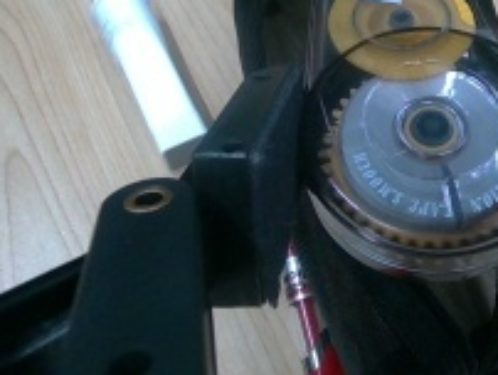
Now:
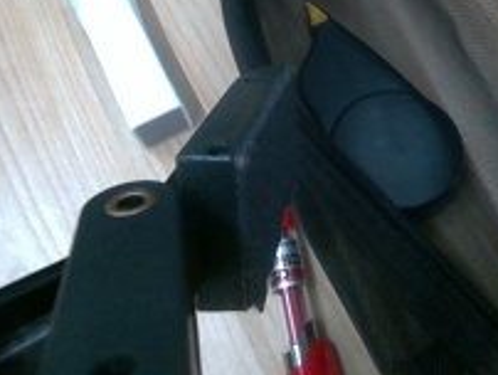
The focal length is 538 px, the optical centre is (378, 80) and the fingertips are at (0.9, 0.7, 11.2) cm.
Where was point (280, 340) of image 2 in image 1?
[294, 348]
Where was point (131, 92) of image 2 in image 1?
[159, 118]
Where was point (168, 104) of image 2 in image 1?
[193, 131]
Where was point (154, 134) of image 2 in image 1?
[179, 158]
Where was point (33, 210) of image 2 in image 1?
[66, 225]
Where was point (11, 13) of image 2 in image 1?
[45, 43]
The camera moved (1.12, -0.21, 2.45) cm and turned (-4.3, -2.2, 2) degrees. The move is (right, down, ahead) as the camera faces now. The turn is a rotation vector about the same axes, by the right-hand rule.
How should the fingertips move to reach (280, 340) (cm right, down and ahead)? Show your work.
In image 1: (294, 348)
Lens distortion: small
With the camera's turn undone = (294, 348) rotated by (4.3, 2.2, -2) degrees = (326, 300)
Shift in x = 326 − 280 = 46 px
Pixels from centre = 326 − 378 = -52 px
Depth = (focal length × move right − pixels from centre × move ahead) ÷ shift = (538 × 1.12 − (-52) × 2.45) ÷ 46 = (602.56 − (-127.4)) ÷ 46 = 729.96 ÷ 46 = 15.9 cm
Right of the camera = (x − centre x) × depth ÷ focal length = (280 − 378) × 15.9 ÷ 538 = -2.9 cm
Down from the camera = (y − centre y) × depth ÷ focal length = (340 − 80) × 15.9 ÷ 538 = 7.7 cm
Offset = (right, down, depth) − fingertips = (-2.9, 7.7, 15.9) − (0.9, 0.7, 11.2) = (-3.8, 7.0, 4.7) cm
Would closing now pinch that exact spot? no
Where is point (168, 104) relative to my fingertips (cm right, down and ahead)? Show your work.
In image 1: (193, 131)
Lens distortion: small
With the camera's turn undone = (193, 131) rotated by (4.3, 2.2, -2) degrees = (218, 96)
Shift in x = 218 − 168 = 50 px
Pixels from centre = 218 − 378 = -160 px
Depth = (focal length × move right − pixels from centre × move ahead) ÷ shift = (538 × 1.12 − (-160) × 2.45) ÷ 50 = (602.56 − (-392)) ÷ 50 = 994.56 ÷ 50 = 19.9 cm
Right of the camera = (x − centre x) × depth ÷ focal length = (168 − 378) × 19.9 ÷ 538 = -7.8 cm
Down from the camera = (y − centre y) × depth ÷ focal length = (104 − 80) × 19.9 ÷ 538 = 0.9 cm
Offset = (right, down, depth) − fingertips = (-7.8, 0.9, 19.9) − (0.9, 0.7, 11.2) = (-8.7, 0.2, 8.7) cm
Would closing now pinch that exact spot? no
